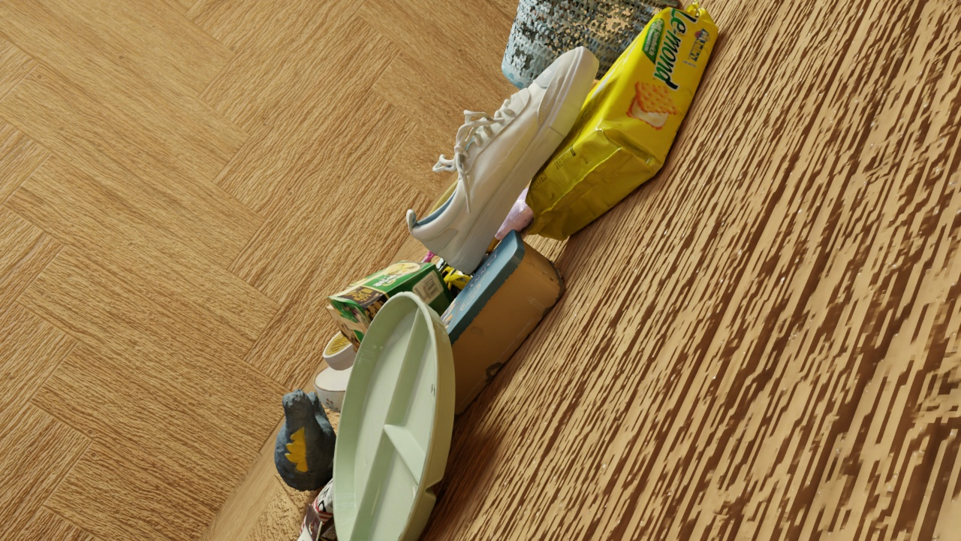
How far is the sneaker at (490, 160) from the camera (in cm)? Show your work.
Edges: (580, 47), (437, 255)
Physical size parallel to the image plane ≈ 24.2 cm
Size in the image = √((580 - 437)² + (255 - 47)²) = 252 px
Focal length ≈ 690 px
Depth = focal length · physical size / size in the image = 690 · 24.2 / 252 = 66.3 cm
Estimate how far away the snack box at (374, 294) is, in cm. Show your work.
Edges: (335, 321), (443, 278)
Physical size parallel to the image plane ≈ 12.6 cm
Size in the image = √((443 - 335)² + (321 - 278)²) = 116 px
Depth = focal length · physical size / size in the image = 690 · 12.6 / 116 = 74.9 cm
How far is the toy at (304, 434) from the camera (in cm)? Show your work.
Edges: (311, 392), (301, 491)
Physical size parallel to the image plane ≈ 14.3 cm
Size in the image = √((311 - 301)² + (491 - 392)²) = 100 px
Depth = focal length · physical size / size in the image = 690 · 14.3 / 100 = 98.7 cm
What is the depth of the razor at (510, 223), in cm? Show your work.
Edges: (436, 202), (525, 202)
Physical size parallel to the image plane ≈ 12.4 cm
Size in the image = 525 - 436 = 89 px
Depth = focal length · physical size / size in the image = 690 · 12.4 / 89 = 96.1 cm
